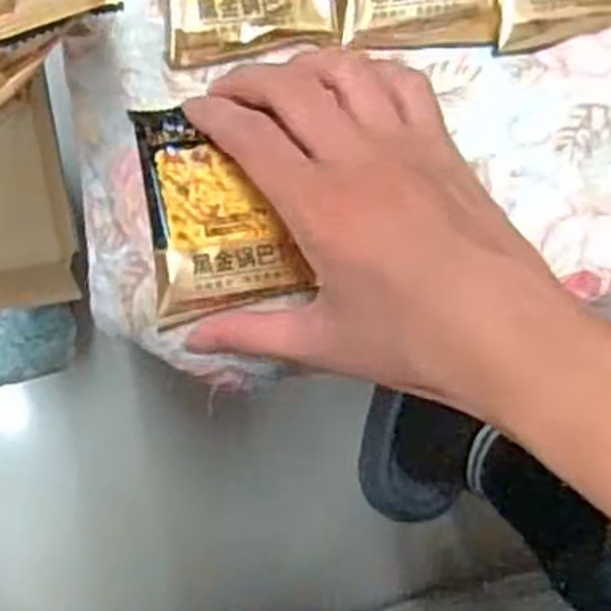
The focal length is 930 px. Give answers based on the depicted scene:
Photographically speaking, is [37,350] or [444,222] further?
[37,350]

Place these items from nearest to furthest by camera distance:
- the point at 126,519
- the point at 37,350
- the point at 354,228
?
the point at 354,228 < the point at 37,350 < the point at 126,519

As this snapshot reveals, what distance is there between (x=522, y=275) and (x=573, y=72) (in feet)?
0.523

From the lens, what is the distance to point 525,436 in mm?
334

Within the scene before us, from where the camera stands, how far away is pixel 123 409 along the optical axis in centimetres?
86.1

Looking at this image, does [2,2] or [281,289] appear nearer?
[2,2]

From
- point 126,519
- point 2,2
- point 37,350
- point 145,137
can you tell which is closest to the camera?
point 2,2

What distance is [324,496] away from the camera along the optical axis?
0.904 m

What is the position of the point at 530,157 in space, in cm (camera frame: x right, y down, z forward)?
(10.2, -6.9, 45.4)

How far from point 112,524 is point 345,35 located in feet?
1.916

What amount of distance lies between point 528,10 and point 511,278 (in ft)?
0.526

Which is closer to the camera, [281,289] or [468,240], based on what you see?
[468,240]

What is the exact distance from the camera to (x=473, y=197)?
364mm

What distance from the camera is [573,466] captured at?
33.5 cm

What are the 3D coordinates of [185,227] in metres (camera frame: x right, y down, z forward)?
(-0.051, -0.033, 0.386)

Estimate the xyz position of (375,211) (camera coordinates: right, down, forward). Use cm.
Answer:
(2.4, -3.4, 34.1)

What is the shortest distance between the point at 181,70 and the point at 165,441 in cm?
53.0

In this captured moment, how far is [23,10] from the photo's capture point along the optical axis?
26.4 cm

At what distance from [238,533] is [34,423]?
8.76 inches

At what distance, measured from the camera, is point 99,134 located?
1.306 feet

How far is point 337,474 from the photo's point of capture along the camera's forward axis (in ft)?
2.975

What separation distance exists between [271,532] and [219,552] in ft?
0.179

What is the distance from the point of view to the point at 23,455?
0.843m
